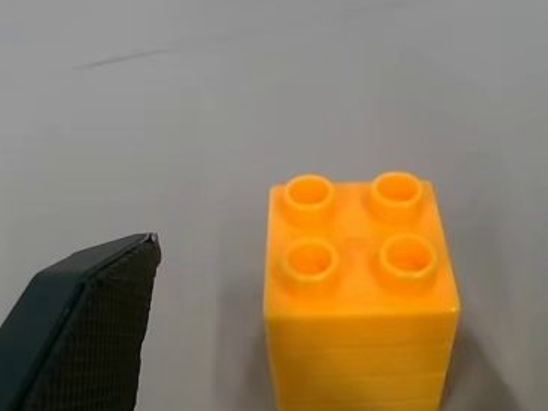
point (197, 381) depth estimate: 12.8 centimetres
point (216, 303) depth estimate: 14.1 centimetres
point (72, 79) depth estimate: 22.5 centimetres
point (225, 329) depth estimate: 13.6 centimetres
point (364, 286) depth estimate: 10.0 centimetres
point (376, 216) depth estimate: 11.0 centimetres
